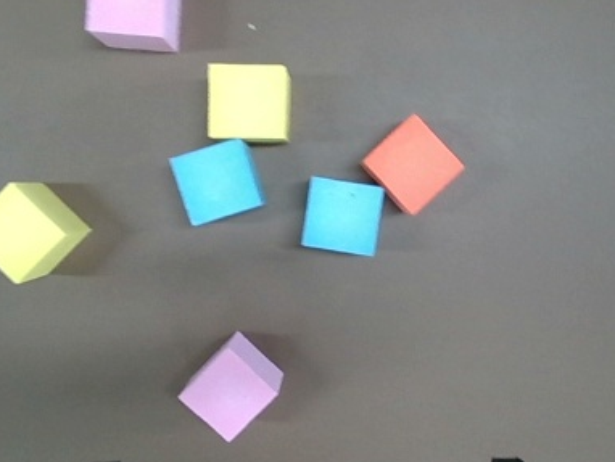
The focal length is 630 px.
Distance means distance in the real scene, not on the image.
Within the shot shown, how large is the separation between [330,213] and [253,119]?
100 mm

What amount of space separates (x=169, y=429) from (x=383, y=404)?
20.6 centimetres

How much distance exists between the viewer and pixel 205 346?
23.39 inches

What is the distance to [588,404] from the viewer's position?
580 millimetres

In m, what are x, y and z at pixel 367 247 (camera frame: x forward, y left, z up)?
(0.523, -0.051, -0.014)

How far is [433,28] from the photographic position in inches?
22.19

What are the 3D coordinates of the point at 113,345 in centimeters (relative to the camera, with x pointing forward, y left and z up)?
(59.8, 18.2, -10.8)

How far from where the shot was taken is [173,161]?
20.74 inches

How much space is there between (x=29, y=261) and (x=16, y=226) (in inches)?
1.22

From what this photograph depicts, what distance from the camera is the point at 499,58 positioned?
56.3 centimetres

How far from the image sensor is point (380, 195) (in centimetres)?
51.9

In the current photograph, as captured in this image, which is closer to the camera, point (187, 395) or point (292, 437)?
point (187, 395)

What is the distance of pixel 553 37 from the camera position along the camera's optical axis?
0.559 meters

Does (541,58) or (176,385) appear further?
(176,385)

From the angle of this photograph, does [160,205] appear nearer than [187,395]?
No

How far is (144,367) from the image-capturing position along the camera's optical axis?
1.961ft

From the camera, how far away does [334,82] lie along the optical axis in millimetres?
571

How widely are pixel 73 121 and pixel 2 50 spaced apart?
3.49 inches

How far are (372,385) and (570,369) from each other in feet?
0.627

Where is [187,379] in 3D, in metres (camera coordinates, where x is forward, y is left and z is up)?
(0.597, 0.113, -0.141)

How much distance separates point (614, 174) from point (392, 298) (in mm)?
238
